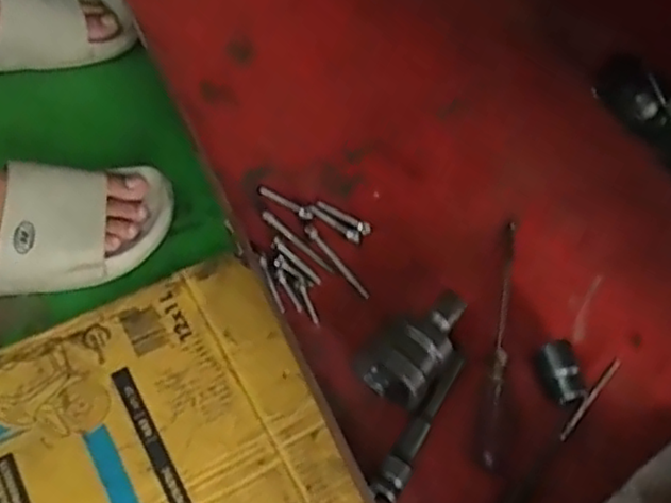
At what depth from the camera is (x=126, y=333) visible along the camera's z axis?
64.9 cm

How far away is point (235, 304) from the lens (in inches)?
26.41

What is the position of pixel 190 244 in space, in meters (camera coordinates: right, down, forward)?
(-0.141, -0.007, 0.723)

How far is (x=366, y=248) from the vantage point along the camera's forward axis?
56.0 cm

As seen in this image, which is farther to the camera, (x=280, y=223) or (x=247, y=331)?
(x=247, y=331)

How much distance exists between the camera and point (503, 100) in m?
0.644

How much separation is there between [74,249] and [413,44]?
35.1cm

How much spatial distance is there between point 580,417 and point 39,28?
26.21 inches

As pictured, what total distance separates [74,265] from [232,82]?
216 mm

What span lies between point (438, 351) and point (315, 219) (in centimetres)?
15.3

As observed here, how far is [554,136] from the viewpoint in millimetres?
626

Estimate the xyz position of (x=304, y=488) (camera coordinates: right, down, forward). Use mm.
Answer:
(-25, 190, 593)

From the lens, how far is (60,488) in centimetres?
57.8

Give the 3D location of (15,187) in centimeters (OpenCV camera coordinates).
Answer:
(-27.3, -5.4, 63.5)

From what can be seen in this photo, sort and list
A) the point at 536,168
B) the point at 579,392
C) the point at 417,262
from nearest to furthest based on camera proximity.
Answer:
the point at 579,392, the point at 417,262, the point at 536,168

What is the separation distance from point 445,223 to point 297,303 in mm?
140

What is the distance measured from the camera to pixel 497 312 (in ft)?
1.750

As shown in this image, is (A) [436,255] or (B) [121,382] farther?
(B) [121,382]

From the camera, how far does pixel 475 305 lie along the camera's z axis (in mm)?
537

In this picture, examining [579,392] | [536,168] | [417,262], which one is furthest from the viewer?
[536,168]

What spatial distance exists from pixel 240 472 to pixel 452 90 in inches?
14.55

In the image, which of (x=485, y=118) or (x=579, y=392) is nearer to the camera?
(x=579, y=392)

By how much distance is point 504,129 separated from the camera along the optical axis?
63.9 cm
